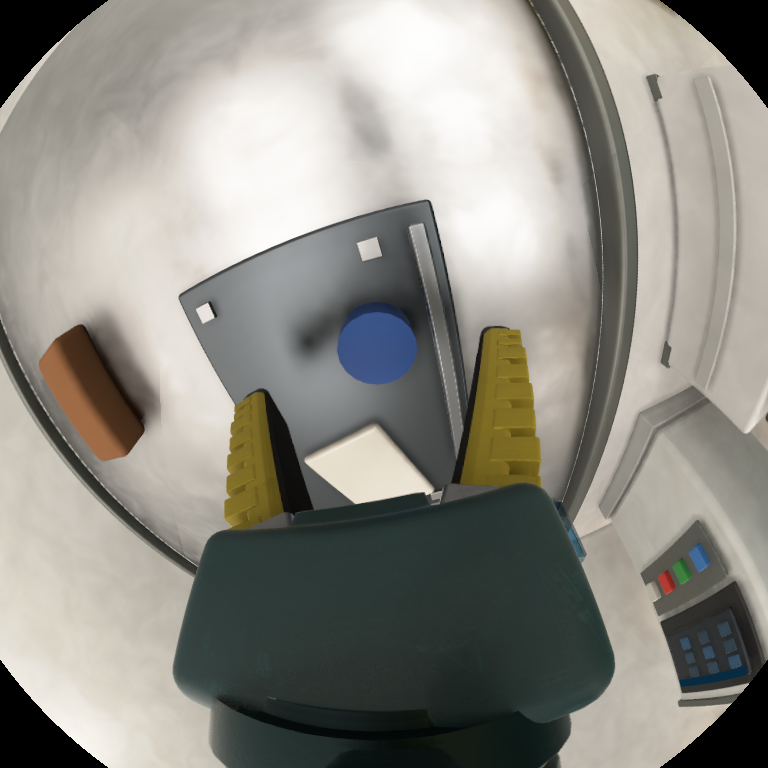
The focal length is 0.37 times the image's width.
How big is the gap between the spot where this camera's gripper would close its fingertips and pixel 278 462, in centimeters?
6.6

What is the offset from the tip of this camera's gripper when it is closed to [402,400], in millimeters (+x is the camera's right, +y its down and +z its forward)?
(17, 12, 58)

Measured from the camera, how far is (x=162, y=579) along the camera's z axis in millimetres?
1514

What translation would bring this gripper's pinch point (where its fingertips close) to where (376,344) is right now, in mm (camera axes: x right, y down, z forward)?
(0, -20, 13)

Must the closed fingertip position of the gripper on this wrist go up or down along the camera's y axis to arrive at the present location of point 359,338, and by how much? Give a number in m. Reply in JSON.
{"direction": "up", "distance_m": 0.023}

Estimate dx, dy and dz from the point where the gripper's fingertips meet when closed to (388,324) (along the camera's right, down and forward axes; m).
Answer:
(0.007, -0.030, 0.007)

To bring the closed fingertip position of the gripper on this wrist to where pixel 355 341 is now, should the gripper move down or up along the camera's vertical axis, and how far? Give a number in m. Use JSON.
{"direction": "up", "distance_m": 0.022}

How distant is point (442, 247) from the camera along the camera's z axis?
15.3 cm

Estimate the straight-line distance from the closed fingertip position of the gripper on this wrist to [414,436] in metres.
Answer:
0.091

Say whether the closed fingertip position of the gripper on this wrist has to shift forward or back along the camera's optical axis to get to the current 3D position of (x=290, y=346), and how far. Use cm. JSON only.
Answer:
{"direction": "forward", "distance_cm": 3.2}

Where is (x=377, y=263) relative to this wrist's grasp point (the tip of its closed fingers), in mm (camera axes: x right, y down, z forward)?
(1, -66, 8)

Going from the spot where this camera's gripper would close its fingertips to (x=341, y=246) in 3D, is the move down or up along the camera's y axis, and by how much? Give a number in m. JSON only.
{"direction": "up", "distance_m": 0.074}

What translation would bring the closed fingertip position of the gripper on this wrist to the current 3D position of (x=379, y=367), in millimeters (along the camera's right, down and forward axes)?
(2, -8, 20)

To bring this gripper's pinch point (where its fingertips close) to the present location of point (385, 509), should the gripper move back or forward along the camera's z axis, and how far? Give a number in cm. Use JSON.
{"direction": "back", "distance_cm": 8.5}

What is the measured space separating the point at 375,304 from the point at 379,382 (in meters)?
0.045

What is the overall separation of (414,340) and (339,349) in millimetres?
41

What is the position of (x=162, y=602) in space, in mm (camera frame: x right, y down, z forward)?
(-1891, 1866, 1379)

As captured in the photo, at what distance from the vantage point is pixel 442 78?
93mm

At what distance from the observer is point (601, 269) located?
15.8 centimetres

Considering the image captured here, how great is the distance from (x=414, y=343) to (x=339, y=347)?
4.1 centimetres
